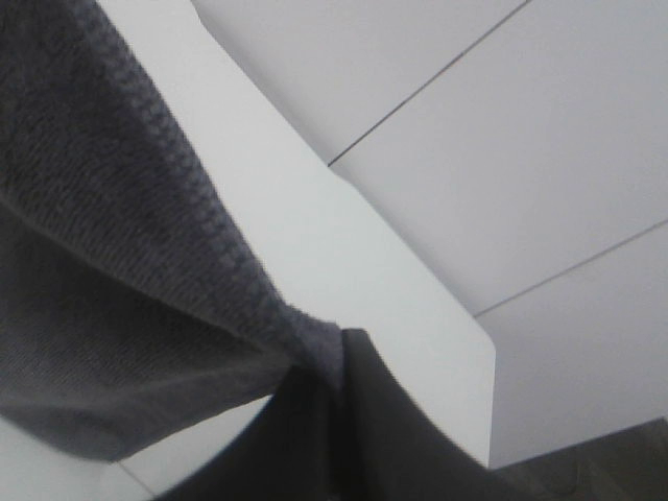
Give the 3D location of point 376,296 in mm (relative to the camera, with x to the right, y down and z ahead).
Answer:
(56, 87, 699)

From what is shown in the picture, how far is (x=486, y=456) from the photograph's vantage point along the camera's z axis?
69.8cm

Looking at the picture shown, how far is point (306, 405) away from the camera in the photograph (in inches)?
3.30

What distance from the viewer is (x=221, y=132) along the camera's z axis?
0.635 m

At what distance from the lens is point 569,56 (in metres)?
0.622

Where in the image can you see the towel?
(116, 283)

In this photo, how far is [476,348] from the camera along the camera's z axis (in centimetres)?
83.1

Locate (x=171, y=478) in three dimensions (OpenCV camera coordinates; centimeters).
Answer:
(-12.0, 18.1, 38.8)

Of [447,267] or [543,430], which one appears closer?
[447,267]

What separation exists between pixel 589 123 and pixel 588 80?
0.053m

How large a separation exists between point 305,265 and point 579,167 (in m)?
0.379

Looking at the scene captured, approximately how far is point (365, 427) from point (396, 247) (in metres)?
0.733

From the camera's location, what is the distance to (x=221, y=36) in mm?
741

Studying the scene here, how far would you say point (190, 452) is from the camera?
1.342 feet

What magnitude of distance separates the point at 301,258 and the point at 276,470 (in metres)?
0.560

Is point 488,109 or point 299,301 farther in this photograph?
point 488,109

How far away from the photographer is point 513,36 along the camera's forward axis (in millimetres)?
629

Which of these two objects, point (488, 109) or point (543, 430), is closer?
point (488, 109)
